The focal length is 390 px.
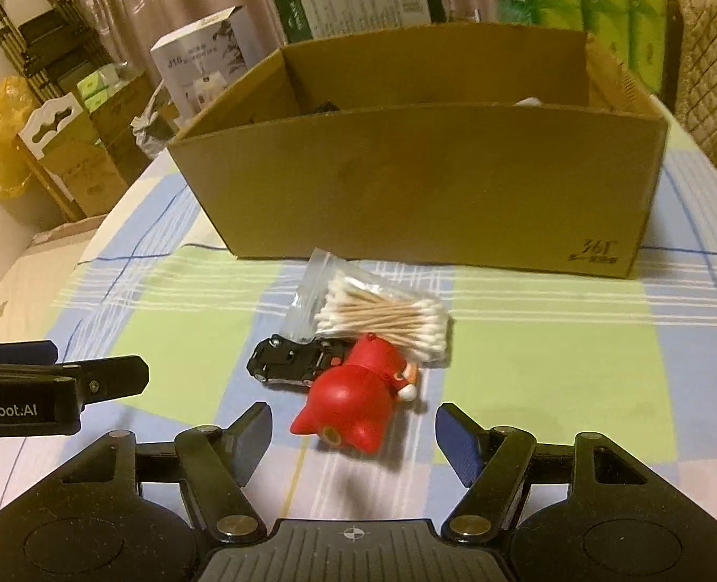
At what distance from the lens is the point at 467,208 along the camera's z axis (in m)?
0.242

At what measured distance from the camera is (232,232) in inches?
12.84

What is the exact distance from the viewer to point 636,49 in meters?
0.372

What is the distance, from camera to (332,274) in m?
0.266

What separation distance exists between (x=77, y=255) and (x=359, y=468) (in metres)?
1.246

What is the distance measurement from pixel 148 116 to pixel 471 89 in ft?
3.454

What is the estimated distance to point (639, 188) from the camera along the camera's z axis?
186mm

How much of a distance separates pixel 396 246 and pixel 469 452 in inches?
8.08

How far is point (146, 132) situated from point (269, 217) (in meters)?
1.024

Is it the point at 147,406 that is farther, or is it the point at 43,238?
the point at 43,238

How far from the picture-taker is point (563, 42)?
11.41 inches

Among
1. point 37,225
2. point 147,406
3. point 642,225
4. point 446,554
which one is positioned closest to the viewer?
point 446,554

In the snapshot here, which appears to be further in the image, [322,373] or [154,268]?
[154,268]

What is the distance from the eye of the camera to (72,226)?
117.1 centimetres

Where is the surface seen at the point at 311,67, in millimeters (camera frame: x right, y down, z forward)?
(-51, -252, 393)

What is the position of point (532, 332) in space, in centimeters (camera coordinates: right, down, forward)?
(11.2, 2.6, 23.8)

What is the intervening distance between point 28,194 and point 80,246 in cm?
50.3

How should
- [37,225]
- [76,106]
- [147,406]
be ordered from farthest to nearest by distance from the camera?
[37,225] → [76,106] → [147,406]

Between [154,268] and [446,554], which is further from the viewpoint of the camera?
[154,268]

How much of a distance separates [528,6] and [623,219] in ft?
1.070

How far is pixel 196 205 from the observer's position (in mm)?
434

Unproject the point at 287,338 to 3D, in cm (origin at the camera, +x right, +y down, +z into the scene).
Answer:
(-4.4, 2.9, 24.5)

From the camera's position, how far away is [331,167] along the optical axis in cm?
24.5
